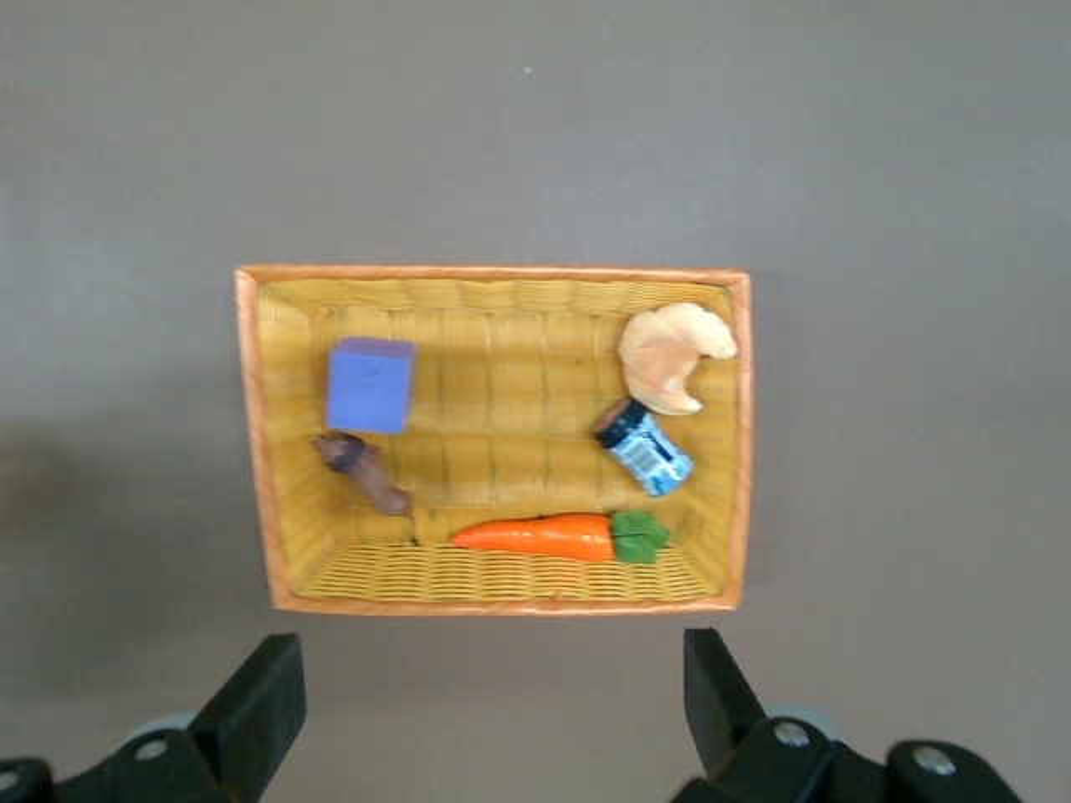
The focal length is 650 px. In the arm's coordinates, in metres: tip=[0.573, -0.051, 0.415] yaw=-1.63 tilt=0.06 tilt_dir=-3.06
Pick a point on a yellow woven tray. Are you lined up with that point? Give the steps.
Yellow woven tray: pixel (519, 368)
Spot straight below the gripper: (518, 389)
Offset right in the image ≈ 0.002 m
Offset up in the image ≈ 0.018 m
Image right, in the arm's axes = (cos(yaw), sin(yaw)) = (cos(-1.63), sin(-1.63)) = (-0.059, -0.998)
Image up, in the arm's axes = (-sin(yaw), cos(yaw)) = (0.998, -0.059)
Move = offset right × image right + offset up × image up = 0.002 × (-0.059, -0.998) + 0.018 × (0.998, -0.059) = (0.018, -0.003) m
New position = tip + move = (0.573, -0.051) + (0.018, -0.003) = (0.591, -0.054) m
Distance to move = √(0.018² + (-0.003)²) = 0.018 m
Lined up (within 0.02 m)? 0.018 < 0.02, so yes
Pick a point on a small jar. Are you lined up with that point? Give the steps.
Small jar: pixel (626, 427)
Spot straight below the gripper: (518, 389)
Offset right in the image ≈ 0.090 m
Offset up in the image ≈ -0.029 m
Image right, in the arm's axes = (cos(yaw), sin(yaw)) = (cos(-1.63), sin(-1.63)) = (-0.059, -0.998)
Image up, in the arm's axes = (-sin(yaw), cos(yaw)) = (0.998, -0.059)
Move = offset right × image right + offset up × image up = 0.090 × (-0.059, -0.998) + (-0.029) × (0.998, -0.059) = (-0.034, -0.088) m
New position = tip + move = (0.573, -0.051) + (-0.034, -0.088) = (0.539, -0.139) m
Distance to move = √((-0.034)² + (-0.088)²) = 0.094 m
Lined up (within 0.02 m)? 0.094 ≥ 0.02, so no
